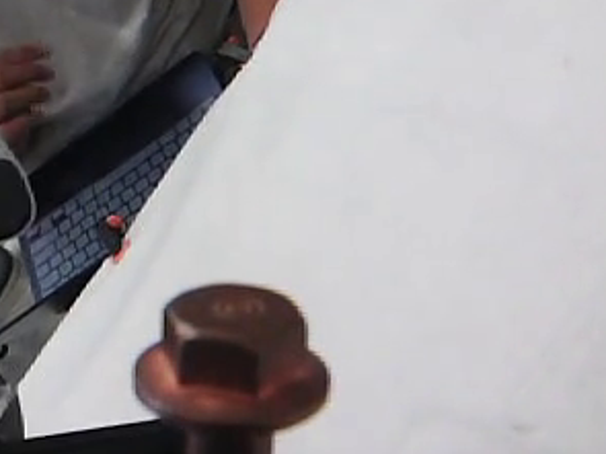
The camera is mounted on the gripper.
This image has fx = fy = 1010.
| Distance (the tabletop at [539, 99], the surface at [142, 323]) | 29.6 cm |
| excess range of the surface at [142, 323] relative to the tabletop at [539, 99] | 16.1 cm |
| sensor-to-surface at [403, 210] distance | 51.7 cm |
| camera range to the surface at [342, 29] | 66.8 cm |
